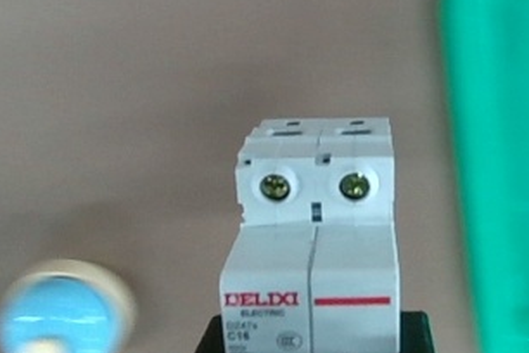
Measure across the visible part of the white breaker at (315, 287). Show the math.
Real size ≈ 3.6 cm
Edges: (220, 287), (398, 287)
Size in the image = 398 - 220 = 178 px
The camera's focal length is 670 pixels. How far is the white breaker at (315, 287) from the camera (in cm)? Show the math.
Depth = focal length × real size / size in the image = 670 × 3.6 / 178 = 13.6 cm
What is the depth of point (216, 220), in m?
0.36
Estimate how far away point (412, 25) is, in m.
0.33
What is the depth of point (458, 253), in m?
0.37
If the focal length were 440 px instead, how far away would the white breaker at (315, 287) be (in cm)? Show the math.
Depth = focal length × real size / size in the image = 440 × 3.6 / 178 = 8.9 cm
